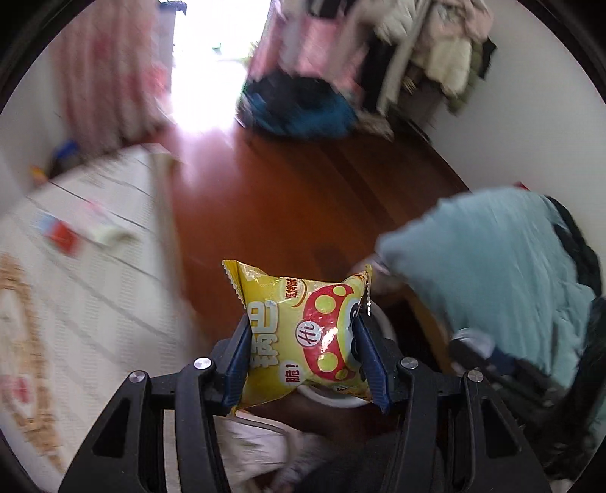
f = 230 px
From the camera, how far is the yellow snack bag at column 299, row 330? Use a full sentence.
The yellow snack bag at column 299, row 330 sits 106 mm from the camera.
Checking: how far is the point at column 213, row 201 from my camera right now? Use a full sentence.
In this image, the depth of the point at column 213, row 201 is roughly 823 mm.
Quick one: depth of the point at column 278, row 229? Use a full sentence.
The z-distance from the camera to the point at column 278, row 229 is 843 mm.
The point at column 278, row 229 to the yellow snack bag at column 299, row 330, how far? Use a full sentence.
Between the point at column 278, row 229 and the yellow snack bag at column 299, row 330, the distance is 754 mm.
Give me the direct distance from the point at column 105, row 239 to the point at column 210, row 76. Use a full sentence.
Going straight from the point at column 105, row 239 to the point at column 210, row 76 covers 2054 mm.
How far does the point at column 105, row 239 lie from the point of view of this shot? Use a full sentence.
The camera sees the point at column 105, row 239 at a depth of 206 mm.
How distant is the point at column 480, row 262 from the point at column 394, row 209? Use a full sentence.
The Euclidean distance from the point at column 394, row 209 to the point at column 480, row 262 measures 860 mm.
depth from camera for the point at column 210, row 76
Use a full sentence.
The z-distance from the camera to the point at column 210, row 76 is 1432 mm.
